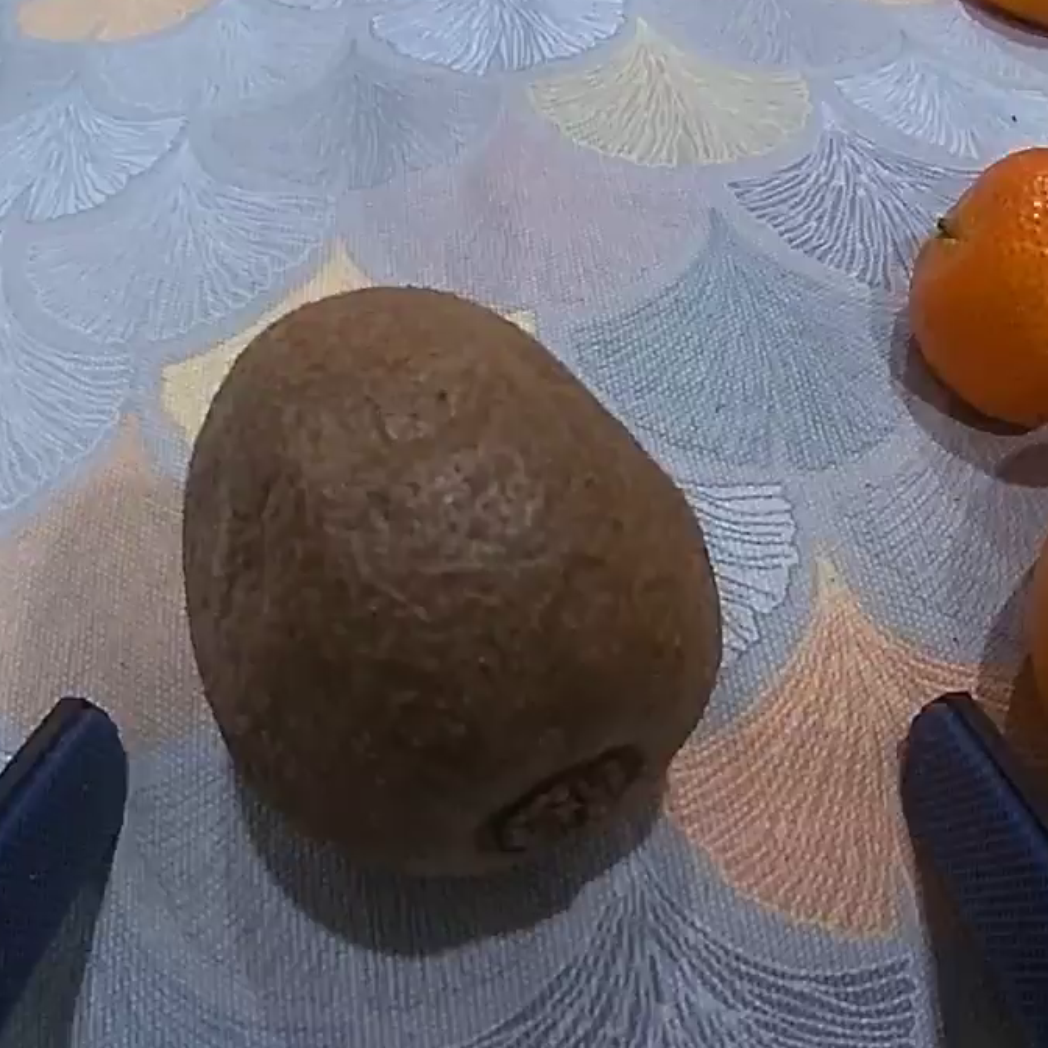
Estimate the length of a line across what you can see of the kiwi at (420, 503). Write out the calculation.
Physical size ≈ 5.5 cm
Edge pixels: (358, 290), (523, 856)
Apparent size = √((523 - 358)² + (856 - 290)²) = 590 px
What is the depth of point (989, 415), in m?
0.133
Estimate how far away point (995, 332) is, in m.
0.121
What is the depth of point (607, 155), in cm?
17.4
